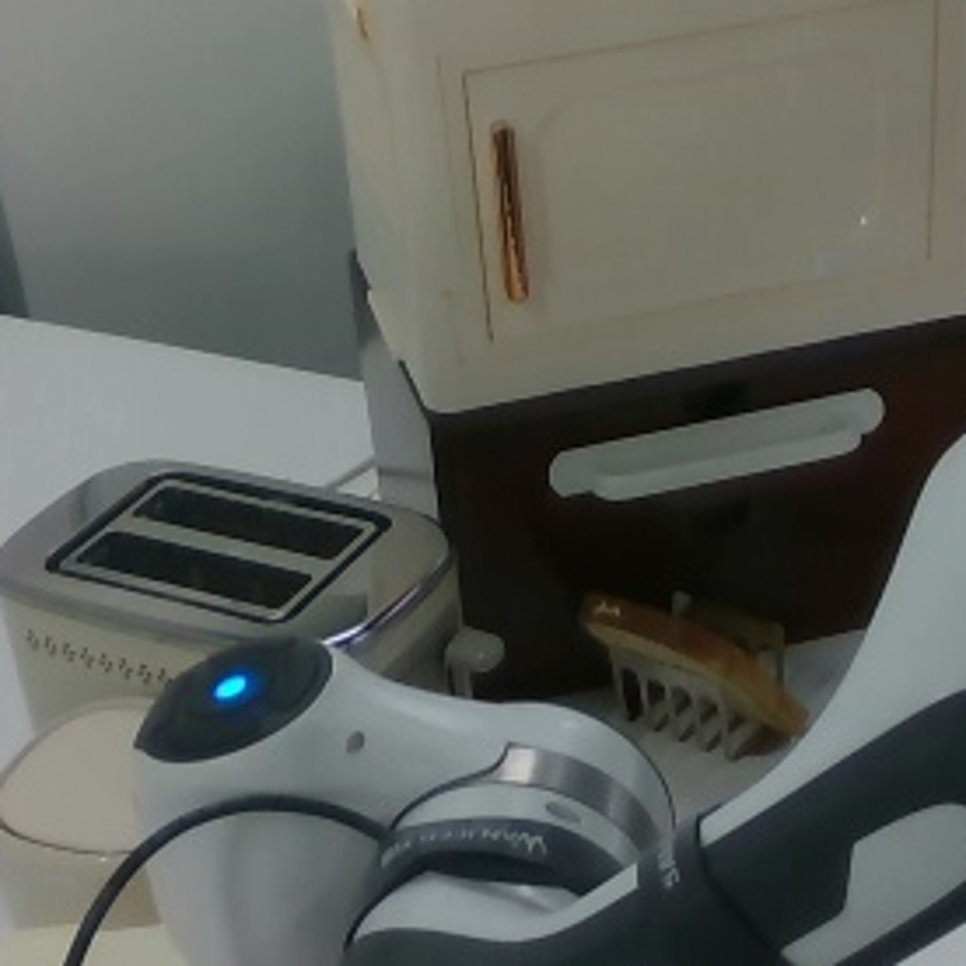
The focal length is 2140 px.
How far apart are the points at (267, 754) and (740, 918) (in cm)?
17.1
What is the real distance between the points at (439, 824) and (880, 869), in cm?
15.9
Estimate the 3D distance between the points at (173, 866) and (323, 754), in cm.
6.5
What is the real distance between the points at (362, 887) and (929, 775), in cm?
22.4
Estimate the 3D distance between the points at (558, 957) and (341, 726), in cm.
12.2
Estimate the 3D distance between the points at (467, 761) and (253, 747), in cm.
6.9
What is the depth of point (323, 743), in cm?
67.8
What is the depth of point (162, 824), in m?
0.689
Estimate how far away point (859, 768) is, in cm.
56.2
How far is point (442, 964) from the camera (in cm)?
61.1
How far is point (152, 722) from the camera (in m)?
0.697
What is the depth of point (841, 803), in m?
0.564
